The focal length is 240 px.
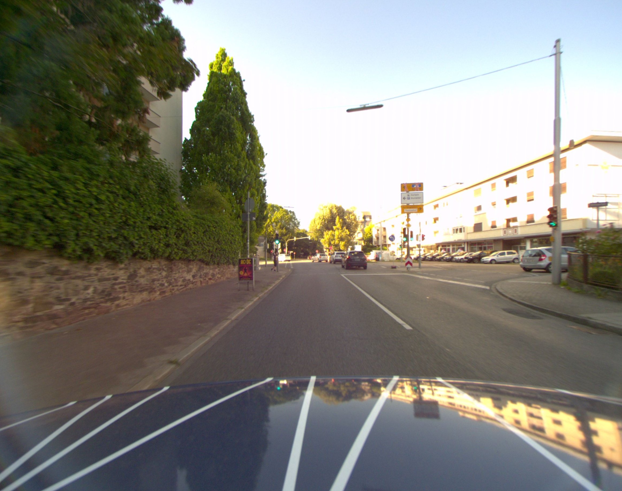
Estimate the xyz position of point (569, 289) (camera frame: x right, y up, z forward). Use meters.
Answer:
(9.23, -1.57, 8.55)

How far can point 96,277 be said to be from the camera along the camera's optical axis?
5475mm

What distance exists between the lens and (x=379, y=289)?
10.3 metres

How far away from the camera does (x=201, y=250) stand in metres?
9.72

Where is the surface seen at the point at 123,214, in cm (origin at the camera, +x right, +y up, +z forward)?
(-439, 71, 582)

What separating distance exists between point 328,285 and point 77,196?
9477mm

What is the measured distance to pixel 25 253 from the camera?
3.99 meters

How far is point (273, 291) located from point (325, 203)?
6683 cm

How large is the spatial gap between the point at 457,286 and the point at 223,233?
11.3m

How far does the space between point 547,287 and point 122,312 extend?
14489 millimetres

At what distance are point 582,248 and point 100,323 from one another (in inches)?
645

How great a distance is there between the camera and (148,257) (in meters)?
6.89

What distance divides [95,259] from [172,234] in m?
2.62

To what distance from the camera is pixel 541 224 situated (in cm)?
2866

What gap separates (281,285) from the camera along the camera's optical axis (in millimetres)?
12759

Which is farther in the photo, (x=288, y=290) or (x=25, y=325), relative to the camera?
(x=288, y=290)

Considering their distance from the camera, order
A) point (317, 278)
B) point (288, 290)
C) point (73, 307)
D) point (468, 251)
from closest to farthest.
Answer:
point (73, 307), point (288, 290), point (317, 278), point (468, 251)

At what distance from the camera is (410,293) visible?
942 cm

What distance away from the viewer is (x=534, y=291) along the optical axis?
8834 mm

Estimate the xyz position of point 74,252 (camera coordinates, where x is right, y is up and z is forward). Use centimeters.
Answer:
(-450, -14, 472)

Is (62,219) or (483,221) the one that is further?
(483,221)

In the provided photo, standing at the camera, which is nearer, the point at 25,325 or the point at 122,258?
the point at 25,325

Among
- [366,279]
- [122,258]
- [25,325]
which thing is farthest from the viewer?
[366,279]
